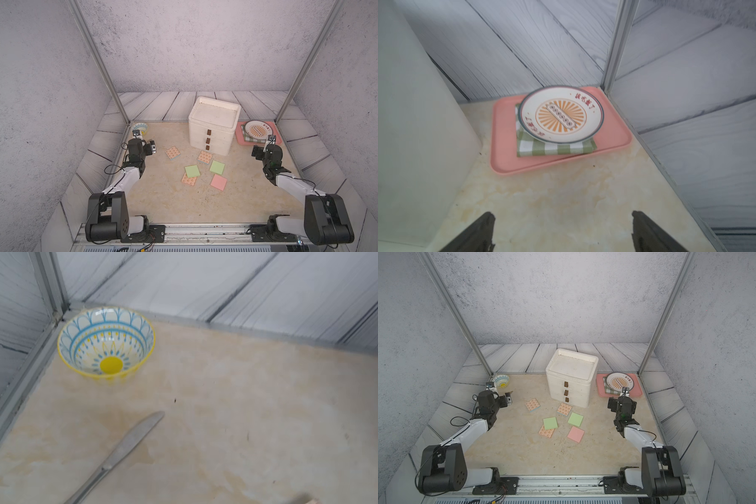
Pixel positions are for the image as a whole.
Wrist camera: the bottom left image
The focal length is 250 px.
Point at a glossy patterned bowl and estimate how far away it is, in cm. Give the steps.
Pixel: (106, 344)
Endpoints: (57, 342), (155, 342)
Span in pixels = 155 - 57 = 98 px
Physical span ~ 13.1 cm
Depth = focal length * physical span / span in pixels = 250 * 13.1 / 98 = 33.4 cm
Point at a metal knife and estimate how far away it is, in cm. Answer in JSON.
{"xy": [126, 443], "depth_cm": 28.8}
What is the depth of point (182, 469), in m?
0.273
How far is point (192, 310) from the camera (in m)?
0.438
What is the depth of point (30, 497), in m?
0.250
